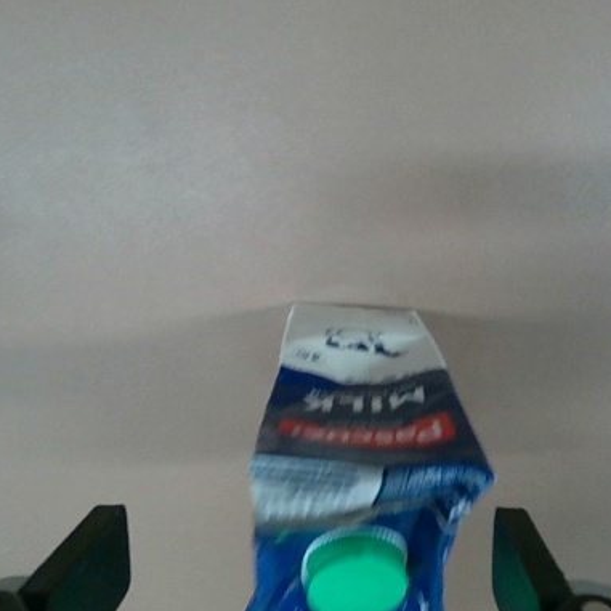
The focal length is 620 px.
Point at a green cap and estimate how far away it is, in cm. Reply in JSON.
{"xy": [353, 566], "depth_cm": 17.9}
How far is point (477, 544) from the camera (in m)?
0.392
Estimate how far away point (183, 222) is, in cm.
34.8
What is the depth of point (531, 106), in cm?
33.6
